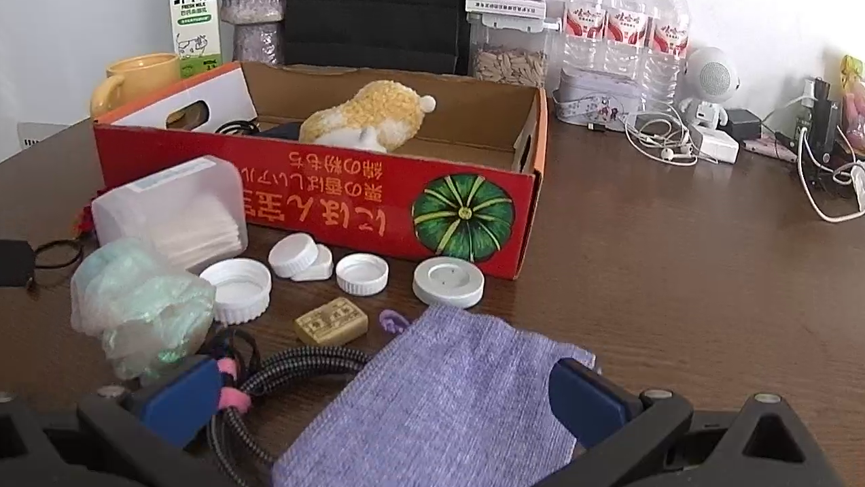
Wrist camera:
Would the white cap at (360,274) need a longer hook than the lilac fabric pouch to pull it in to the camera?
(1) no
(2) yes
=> 2
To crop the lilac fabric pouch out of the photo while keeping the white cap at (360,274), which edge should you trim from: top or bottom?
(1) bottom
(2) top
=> 1
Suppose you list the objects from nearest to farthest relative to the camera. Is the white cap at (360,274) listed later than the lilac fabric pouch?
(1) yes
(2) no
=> 1
